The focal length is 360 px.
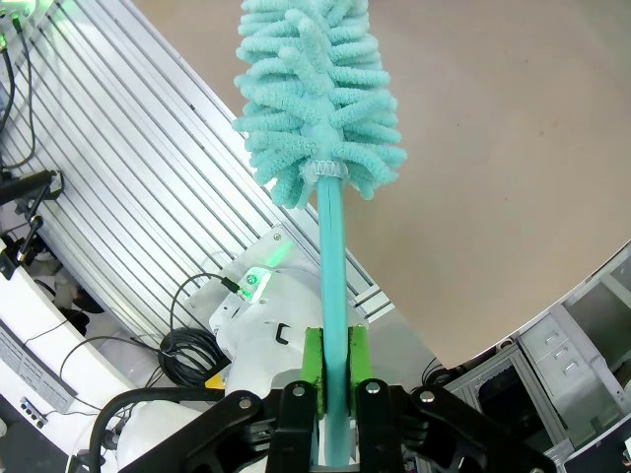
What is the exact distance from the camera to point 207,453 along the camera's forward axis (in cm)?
8.3

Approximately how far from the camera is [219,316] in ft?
1.932

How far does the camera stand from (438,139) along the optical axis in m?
0.345

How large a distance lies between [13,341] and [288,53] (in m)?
0.842

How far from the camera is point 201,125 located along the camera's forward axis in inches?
19.21

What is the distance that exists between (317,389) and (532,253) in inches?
15.47

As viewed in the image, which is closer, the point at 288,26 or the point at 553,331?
the point at 288,26

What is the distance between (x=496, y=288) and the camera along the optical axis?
409 mm

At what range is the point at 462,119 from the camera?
334mm

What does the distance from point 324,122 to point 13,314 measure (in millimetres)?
781

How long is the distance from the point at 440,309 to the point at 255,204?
0.997 ft

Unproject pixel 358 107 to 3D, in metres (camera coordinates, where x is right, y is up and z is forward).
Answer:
(0.016, 0.050, 0.122)

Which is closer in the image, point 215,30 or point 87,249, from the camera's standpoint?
point 215,30

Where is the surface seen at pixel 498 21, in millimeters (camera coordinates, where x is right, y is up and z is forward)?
(195, 236, 286)

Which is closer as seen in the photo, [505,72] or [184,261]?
[505,72]

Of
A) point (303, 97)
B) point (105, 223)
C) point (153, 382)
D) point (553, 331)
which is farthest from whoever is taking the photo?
point (553, 331)

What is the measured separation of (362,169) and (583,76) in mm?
378

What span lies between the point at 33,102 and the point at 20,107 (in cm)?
4.2

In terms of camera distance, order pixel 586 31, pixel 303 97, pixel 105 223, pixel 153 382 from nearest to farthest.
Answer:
1. pixel 303 97
2. pixel 586 31
3. pixel 105 223
4. pixel 153 382

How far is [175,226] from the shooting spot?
552 millimetres

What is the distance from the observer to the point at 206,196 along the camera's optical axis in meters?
0.529

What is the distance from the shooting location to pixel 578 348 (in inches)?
42.77

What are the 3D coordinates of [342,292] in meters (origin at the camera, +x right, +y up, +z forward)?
(0.010, -0.017, 0.127)
